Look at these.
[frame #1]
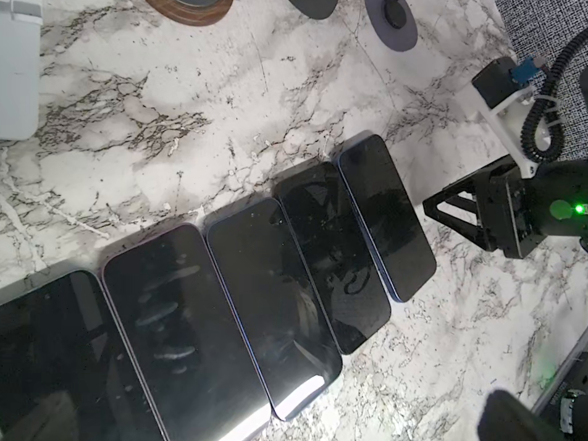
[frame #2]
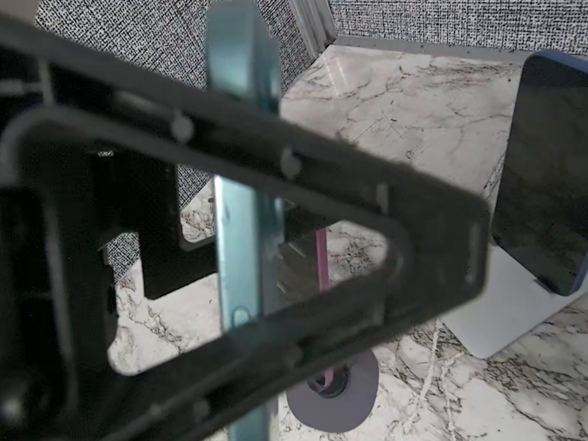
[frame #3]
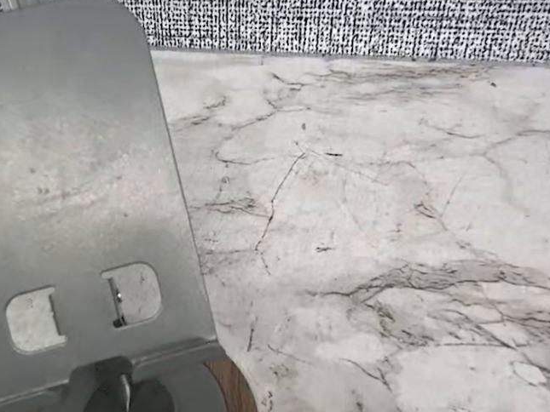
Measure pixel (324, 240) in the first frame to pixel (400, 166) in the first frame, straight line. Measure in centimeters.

14.2 cm

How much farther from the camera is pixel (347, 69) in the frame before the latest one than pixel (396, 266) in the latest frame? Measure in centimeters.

36.7 cm

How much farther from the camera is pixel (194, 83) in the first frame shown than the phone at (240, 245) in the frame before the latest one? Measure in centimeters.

25.6 cm

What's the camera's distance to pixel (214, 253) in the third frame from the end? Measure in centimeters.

30.0 cm

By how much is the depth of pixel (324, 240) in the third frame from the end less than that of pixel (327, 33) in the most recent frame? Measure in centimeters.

10.4 cm

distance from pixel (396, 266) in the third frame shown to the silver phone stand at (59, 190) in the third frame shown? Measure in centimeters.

16.9 cm

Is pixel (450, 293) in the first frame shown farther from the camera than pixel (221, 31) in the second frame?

Yes

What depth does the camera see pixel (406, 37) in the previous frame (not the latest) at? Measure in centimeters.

65.3 cm

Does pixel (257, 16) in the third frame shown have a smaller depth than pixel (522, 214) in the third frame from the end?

No

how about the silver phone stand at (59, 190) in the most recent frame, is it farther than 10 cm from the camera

Yes

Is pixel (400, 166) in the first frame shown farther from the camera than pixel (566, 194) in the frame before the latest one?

Yes

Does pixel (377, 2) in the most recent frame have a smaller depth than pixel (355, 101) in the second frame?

Yes

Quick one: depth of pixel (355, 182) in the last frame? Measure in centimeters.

32.0 cm

